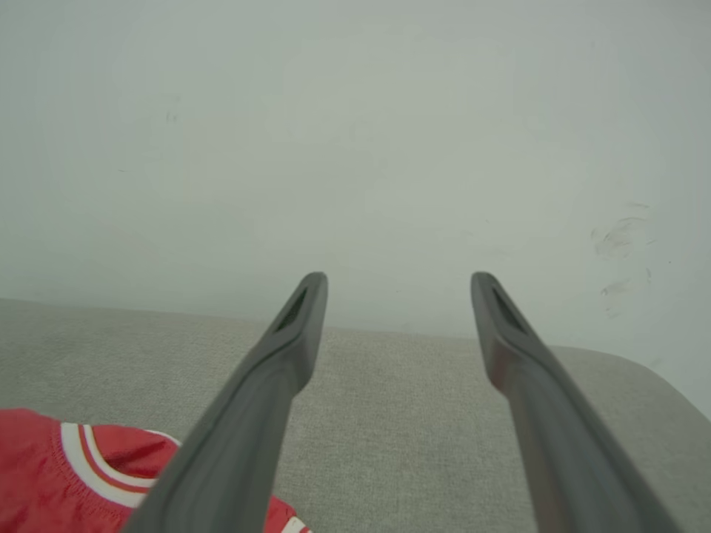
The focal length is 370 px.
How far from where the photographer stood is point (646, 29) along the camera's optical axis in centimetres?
45.0

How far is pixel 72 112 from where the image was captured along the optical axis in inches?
25.24

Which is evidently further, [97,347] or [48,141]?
[48,141]

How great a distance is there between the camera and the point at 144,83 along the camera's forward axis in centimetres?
60.3

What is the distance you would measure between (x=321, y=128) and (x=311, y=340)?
541 mm

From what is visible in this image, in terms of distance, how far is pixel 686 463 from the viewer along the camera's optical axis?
274 mm

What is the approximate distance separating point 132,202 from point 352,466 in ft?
2.049

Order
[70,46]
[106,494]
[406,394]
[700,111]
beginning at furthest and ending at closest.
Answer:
[70,46]
[700,111]
[406,394]
[106,494]

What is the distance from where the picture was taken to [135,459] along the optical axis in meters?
0.254

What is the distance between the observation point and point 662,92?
472mm

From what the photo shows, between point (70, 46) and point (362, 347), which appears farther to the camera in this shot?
point (70, 46)

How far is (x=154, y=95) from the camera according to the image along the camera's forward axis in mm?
607

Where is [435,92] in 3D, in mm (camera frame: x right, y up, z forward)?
(121, 263, 530)

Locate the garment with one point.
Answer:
[12,451]

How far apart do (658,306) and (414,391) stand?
1.726ft

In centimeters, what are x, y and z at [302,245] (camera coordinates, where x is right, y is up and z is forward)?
(-9.2, 3.8, 64.6)

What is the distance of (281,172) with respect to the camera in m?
0.611

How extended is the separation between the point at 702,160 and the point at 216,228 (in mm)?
806
